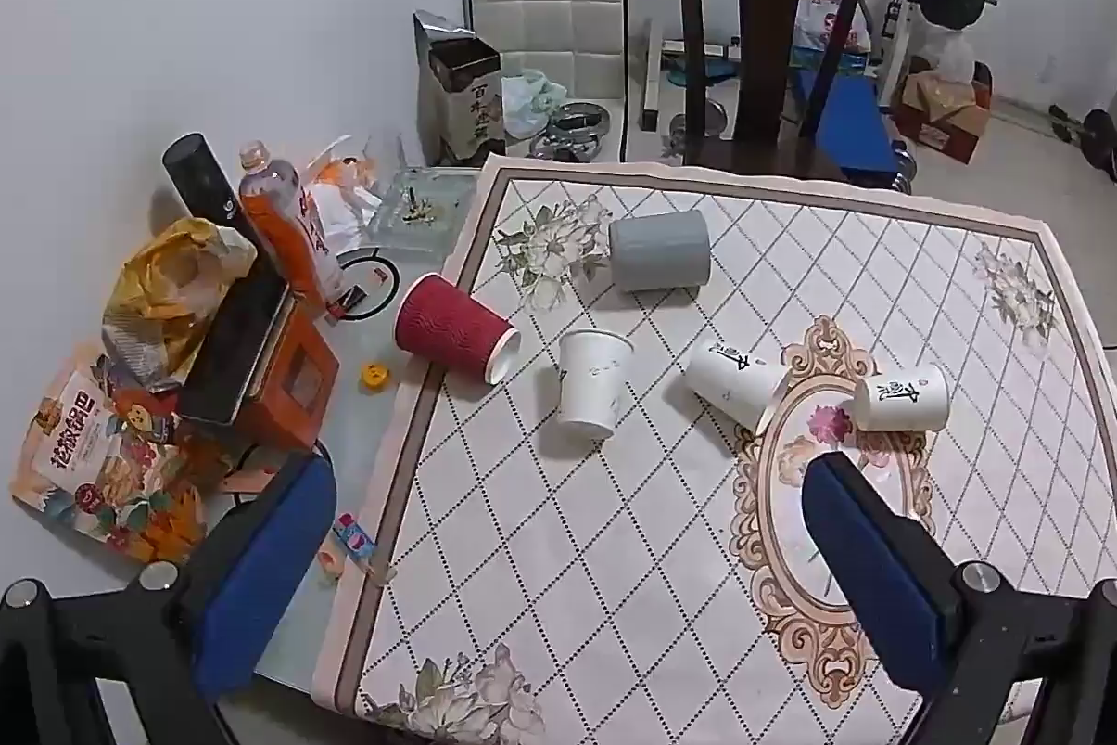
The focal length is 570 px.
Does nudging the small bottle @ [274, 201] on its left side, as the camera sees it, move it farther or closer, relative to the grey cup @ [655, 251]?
closer

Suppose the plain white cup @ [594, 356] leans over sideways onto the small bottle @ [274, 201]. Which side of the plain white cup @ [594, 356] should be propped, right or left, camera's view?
left

